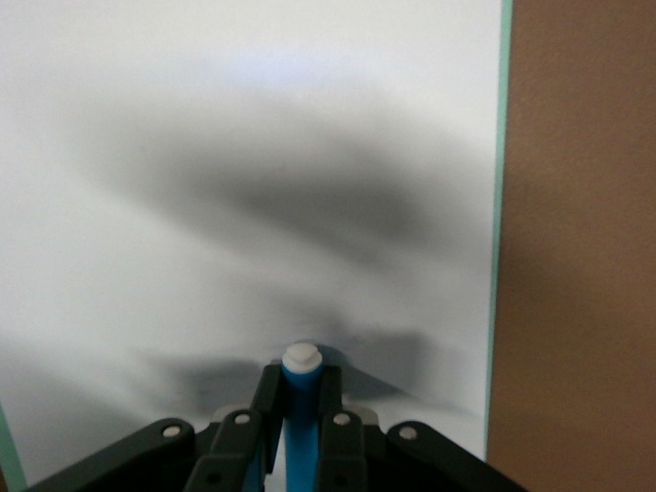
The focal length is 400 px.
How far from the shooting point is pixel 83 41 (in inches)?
5.31

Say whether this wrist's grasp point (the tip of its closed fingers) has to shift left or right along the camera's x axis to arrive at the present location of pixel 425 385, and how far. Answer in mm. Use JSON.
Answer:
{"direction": "right", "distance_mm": 51}

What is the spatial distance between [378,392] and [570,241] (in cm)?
9.6

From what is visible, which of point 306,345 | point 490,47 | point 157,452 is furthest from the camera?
point 306,345

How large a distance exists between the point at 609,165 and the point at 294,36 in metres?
0.12

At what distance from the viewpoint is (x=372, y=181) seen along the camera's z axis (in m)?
0.14

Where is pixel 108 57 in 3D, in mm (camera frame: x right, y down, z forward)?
(-77, -66, 136)

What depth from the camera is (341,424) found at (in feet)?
0.38

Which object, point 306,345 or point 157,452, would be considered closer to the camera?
point 157,452

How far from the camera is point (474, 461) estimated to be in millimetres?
99

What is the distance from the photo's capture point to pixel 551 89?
0.446 ft

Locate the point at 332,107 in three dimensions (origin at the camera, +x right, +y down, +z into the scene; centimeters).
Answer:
(0.1, -4.9, 13.8)

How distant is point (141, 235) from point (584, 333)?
0.589ft

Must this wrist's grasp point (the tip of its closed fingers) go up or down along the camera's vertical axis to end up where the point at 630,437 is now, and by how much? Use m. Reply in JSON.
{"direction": "down", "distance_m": 0.022}

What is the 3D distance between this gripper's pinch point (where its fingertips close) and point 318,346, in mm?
20

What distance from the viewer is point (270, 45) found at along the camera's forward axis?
133 millimetres

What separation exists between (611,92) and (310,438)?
166 millimetres

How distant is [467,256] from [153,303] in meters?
0.12

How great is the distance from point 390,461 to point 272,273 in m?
0.08

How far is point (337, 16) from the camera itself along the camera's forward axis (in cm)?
13.1

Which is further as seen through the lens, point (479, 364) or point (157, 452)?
point (479, 364)

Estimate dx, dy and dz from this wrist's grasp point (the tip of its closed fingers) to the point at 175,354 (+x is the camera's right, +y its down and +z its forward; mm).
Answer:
(-53, -15, 0)

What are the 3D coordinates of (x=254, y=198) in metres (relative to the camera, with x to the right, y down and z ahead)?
(-0.028, -0.018, 0.147)

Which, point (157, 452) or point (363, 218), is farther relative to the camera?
point (363, 218)

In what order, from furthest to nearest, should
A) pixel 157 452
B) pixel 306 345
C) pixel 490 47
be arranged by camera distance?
pixel 306 345 > pixel 490 47 > pixel 157 452

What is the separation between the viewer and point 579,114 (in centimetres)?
13.8

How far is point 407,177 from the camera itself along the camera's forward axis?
0.14 meters
